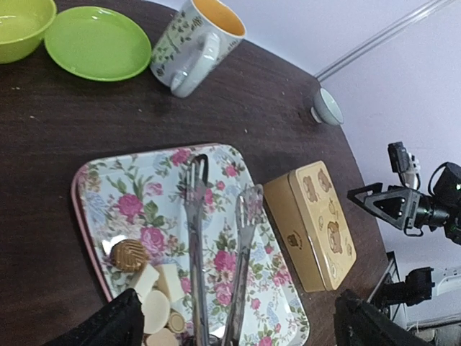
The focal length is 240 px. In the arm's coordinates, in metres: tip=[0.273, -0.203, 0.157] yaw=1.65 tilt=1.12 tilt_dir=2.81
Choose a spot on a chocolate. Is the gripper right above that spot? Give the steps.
Chocolate: at (155, 311)
Spot straight below the gripper: (136, 301)
Offset right in the picture ≈ 0.010 m
Offset up in the picture ≈ -0.007 m
Picture right, in the arm's axes = (cos(yaw), sin(yaw)) = (cos(1.65), sin(1.65)) = (-0.079, 0.997)
Picture up, in the arm's axes = (-sin(yaw), cos(yaw)) = (-0.997, -0.079)
Move = offset right * picture right + offset up * picture up = 0.010 * (-0.079, 0.997) + (-0.007) * (-0.997, -0.079) = (0.006, 0.011) m
New position = tip + move = (0.273, -0.203) + (0.006, 0.011) = (0.279, -0.192) m
Length of the move = sqrt(0.006^2 + 0.011^2) = 0.013 m
Lined up (within 0.02 m)? 0.013 < 0.02, so yes
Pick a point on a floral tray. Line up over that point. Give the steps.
Floral tray: at (155, 174)
Spot straight below the gripper: (136, 301)
Offset right in the picture ≈ -0.005 m (as if seen from straight overhead; perspective puts the point's pixel right of the landing spot)
Offset up in the picture ≈ 0.131 m
Picture right, in the arm's axes = (cos(yaw), sin(yaw)) = (cos(1.65), sin(1.65)) = (-0.079, 0.997)
Picture up, in the arm's axes = (-sin(yaw), cos(yaw)) = (-0.997, -0.079)
Move = offset right * picture right + offset up * picture up = -0.005 * (-0.079, 0.997) + 0.131 * (-0.997, -0.079) = (-0.130, -0.015) m
New position = tip + move = (0.273, -0.203) + (-0.130, -0.015) = (0.143, -0.218) m
Length of the move = sqrt((-0.130)^2 + (-0.015)^2) = 0.131 m
Already lined up (within 0.02 m)? 0.131 >= 0.02, so no
